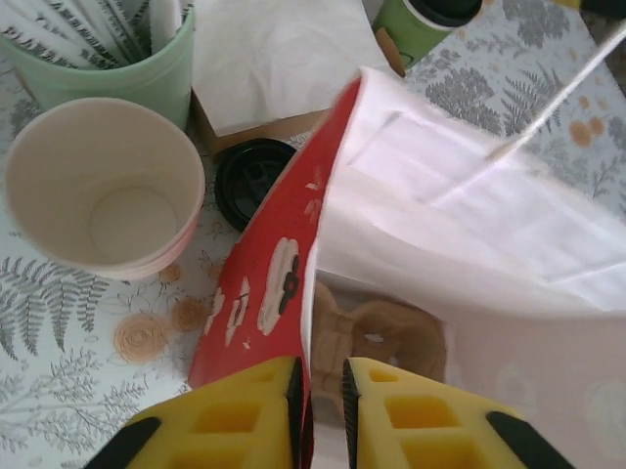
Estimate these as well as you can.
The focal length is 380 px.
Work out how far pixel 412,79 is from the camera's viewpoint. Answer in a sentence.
Pixel 412,79 sits 0.462 m from the camera.

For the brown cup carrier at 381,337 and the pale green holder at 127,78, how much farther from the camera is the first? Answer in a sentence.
The depth offset of the brown cup carrier at 381,337 relative to the pale green holder at 127,78 is 0.144 m.

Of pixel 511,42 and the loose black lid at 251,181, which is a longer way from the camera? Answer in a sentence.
Between pixel 511,42 and the loose black lid at 251,181, the greater distance from the camera belongs to pixel 511,42.

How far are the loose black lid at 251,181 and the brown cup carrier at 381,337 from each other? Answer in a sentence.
The segment joining the loose black lid at 251,181 and the brown cup carrier at 381,337 has a length of 0.186 m.

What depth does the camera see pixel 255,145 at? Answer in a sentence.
Along the camera's viewing axis, pixel 255,145 is 0.345 m out.

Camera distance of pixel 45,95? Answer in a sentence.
In this image, the depth of pixel 45,95 is roughly 0.217 m.

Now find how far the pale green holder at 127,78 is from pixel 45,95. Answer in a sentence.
The distance separating pixel 45,95 and the pale green holder at 127,78 is roughly 0.056 m.

